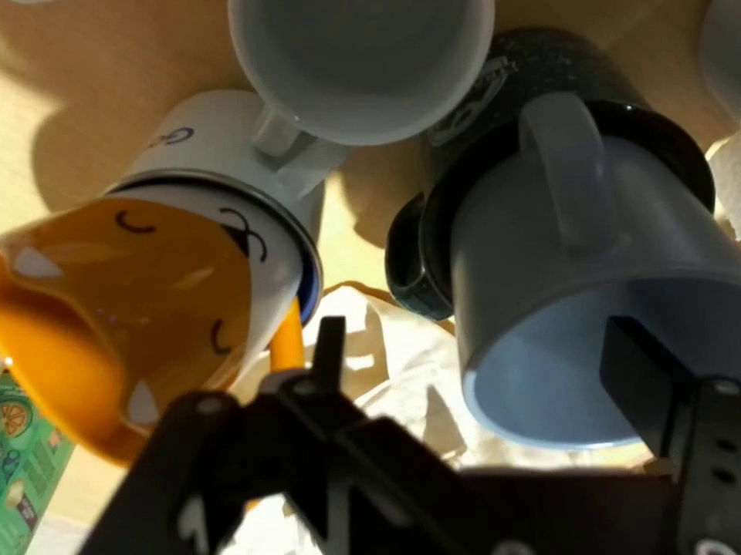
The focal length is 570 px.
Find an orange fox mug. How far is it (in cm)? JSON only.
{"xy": [133, 294], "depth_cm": 15.6}
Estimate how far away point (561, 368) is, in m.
0.208
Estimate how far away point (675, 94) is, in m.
0.264
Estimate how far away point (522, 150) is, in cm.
17.7
